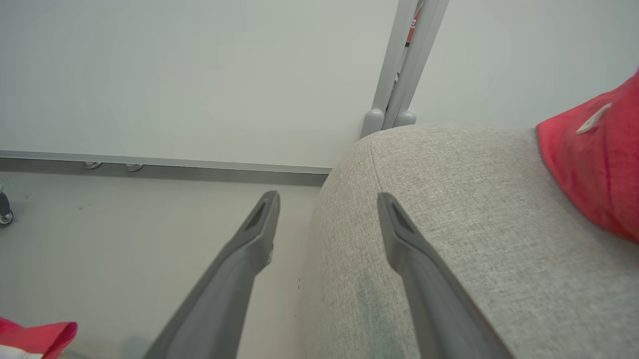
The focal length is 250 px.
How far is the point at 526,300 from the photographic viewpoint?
0.100 m

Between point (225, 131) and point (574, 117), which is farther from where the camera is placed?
point (225, 131)

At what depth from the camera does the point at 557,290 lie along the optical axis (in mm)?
102

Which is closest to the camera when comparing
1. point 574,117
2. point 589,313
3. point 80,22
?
point 589,313

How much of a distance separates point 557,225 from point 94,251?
0.642 m

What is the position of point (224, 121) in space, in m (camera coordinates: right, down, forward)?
(-0.186, -0.149, 0.483)

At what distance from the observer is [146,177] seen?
60.1 cm

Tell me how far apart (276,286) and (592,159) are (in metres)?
0.426

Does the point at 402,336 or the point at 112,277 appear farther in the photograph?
the point at 112,277

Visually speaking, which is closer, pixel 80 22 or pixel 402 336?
pixel 402 336

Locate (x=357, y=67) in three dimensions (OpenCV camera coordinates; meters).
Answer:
(0.063, -0.224, 0.424)

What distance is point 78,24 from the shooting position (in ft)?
1.178

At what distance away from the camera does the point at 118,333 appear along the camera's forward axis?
0.361m

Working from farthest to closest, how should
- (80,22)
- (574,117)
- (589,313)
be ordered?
(80,22)
(574,117)
(589,313)

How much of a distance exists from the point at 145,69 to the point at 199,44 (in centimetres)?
10.8

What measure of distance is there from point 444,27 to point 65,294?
75.2 centimetres

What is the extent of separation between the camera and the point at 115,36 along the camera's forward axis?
0.374 meters

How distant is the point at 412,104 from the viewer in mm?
461

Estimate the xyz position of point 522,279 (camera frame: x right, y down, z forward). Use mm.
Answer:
(89, 36, 107)

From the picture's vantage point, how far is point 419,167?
0.176 metres

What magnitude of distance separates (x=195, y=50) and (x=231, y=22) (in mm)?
76

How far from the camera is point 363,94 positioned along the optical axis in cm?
45.4

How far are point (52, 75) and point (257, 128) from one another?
0.358 meters
